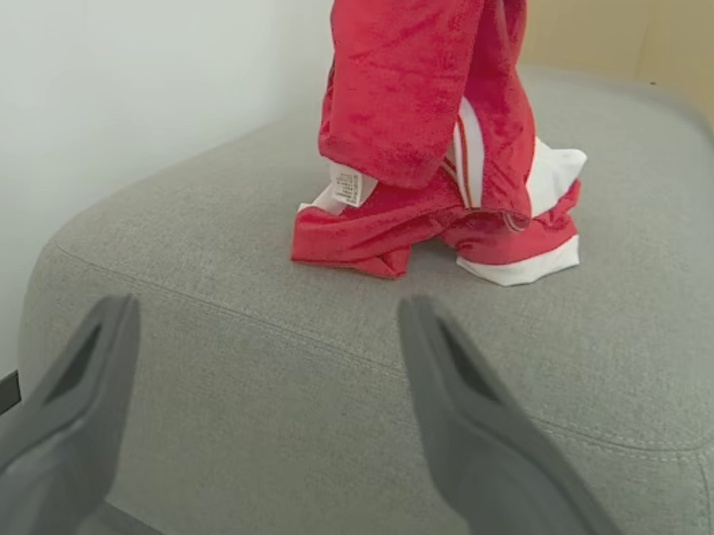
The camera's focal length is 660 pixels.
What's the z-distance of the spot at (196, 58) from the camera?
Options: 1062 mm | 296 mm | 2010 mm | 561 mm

1062 mm

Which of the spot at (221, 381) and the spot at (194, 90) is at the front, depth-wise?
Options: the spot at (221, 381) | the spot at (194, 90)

the spot at (221, 381)

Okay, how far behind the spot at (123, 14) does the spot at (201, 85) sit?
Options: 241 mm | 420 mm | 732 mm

241 mm

